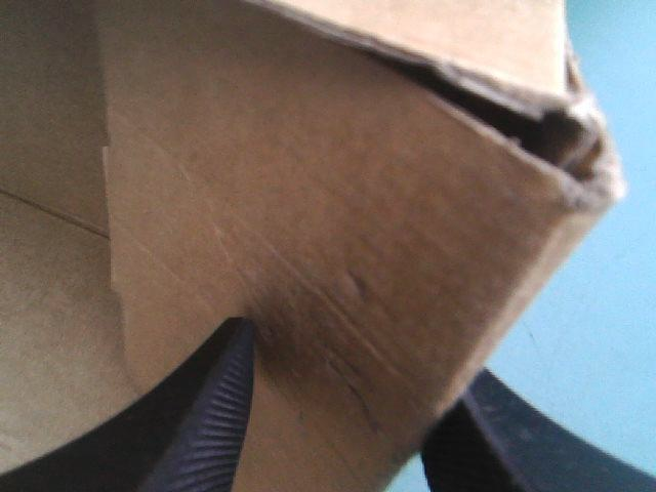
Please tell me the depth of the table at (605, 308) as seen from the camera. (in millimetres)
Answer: It's about 264 millimetres away.
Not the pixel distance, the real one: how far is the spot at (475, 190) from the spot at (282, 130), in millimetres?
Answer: Somewhere around 40 millimetres.
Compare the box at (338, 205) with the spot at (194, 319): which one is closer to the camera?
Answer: The box at (338, 205), I think.
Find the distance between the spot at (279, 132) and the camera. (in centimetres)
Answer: Depth: 9.6 centimetres.
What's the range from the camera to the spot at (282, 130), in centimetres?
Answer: About 9.5 centimetres.
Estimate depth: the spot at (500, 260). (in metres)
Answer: Around 0.071 metres.
